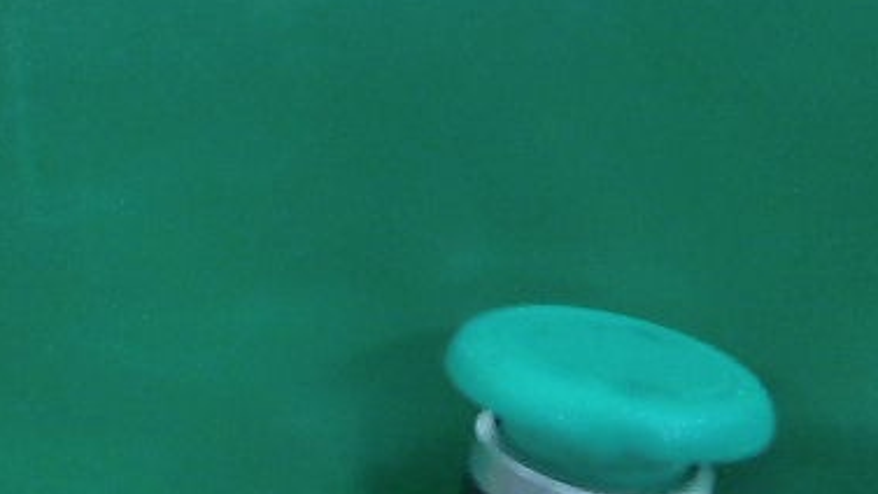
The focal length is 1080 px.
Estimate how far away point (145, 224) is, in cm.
14.5
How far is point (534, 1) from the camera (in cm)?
14.2
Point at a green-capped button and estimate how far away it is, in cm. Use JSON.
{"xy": [609, 404], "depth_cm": 13.2}
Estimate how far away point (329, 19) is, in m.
0.142
